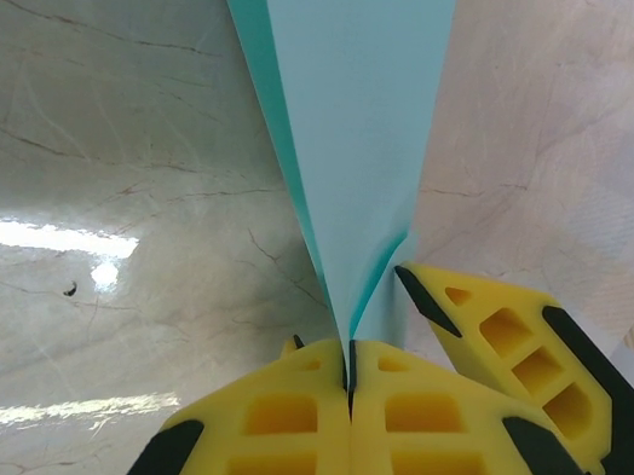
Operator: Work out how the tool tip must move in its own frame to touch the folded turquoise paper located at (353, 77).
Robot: Right: 0 cm, up: 4 cm, forward: 5 cm.
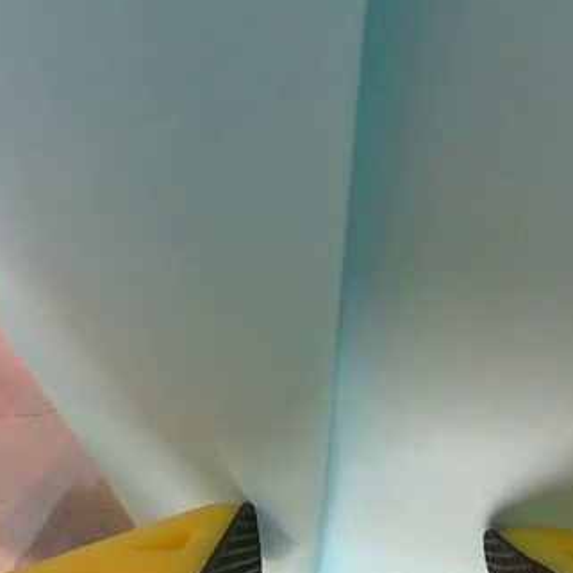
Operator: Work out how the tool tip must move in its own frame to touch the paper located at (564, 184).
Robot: Right: 1 cm, up: 6 cm, back: 2 cm.
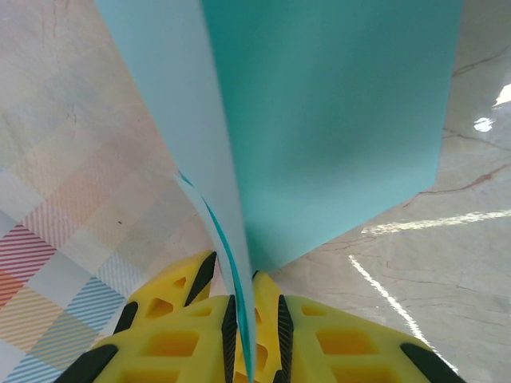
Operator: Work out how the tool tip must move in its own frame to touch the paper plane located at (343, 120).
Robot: Right: 2 cm, up: 5 cm, forward: 2 cm.
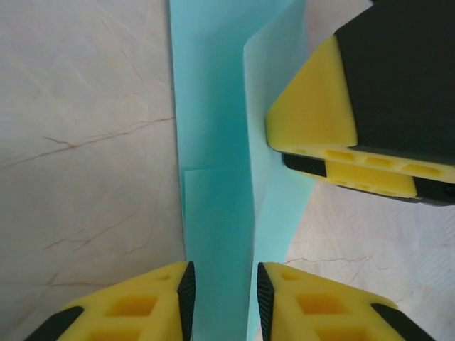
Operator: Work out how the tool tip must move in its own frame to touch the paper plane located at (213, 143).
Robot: Left: 0 cm, up: 3 cm, forward: 4 cm.
